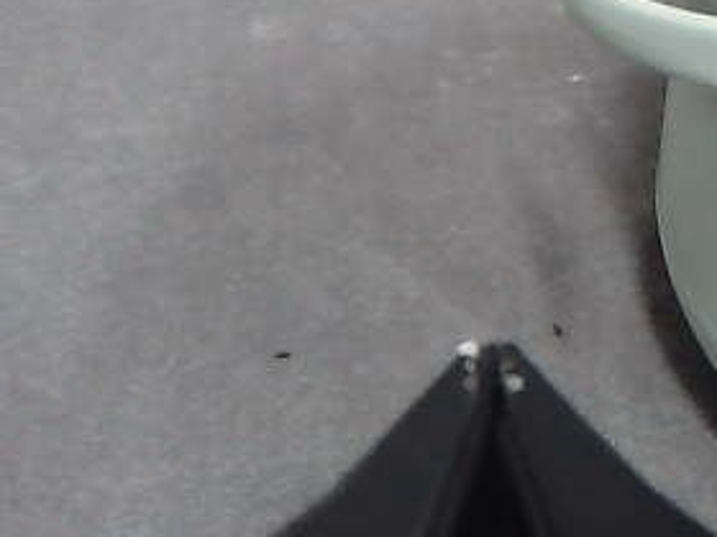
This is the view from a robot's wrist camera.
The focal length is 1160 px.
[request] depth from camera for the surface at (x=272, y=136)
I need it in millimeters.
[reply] 397 millimeters
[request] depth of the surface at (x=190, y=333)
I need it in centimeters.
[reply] 32.5 centimeters
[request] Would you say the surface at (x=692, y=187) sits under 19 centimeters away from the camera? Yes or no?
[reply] no
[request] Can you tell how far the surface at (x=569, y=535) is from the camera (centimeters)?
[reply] 8.9 centimeters
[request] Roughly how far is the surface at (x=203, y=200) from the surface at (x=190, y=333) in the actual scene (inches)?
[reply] 2.4 inches
